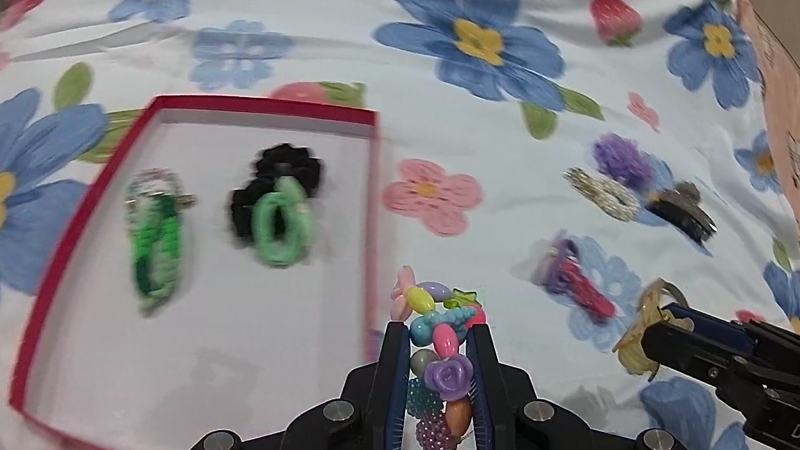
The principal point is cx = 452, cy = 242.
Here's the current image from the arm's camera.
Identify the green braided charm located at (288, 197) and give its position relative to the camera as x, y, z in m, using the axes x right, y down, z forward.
(-0.093, -0.024, 0.238)

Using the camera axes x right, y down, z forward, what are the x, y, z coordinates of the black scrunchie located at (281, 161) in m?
(-0.116, -0.056, 0.279)

